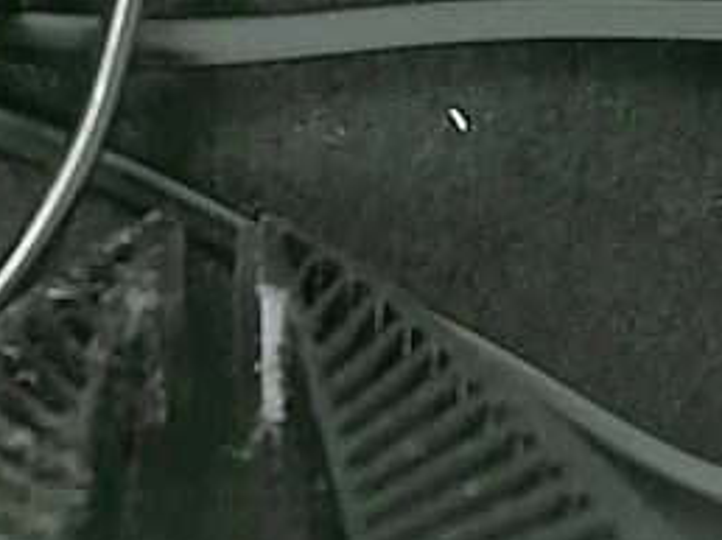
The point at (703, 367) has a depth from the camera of 0.156 m.
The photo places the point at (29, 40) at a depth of 0.122 m.
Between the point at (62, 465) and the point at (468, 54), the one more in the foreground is the point at (62, 465).
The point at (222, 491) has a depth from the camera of 0.140 m.
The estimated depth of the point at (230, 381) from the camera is 0.134 m.
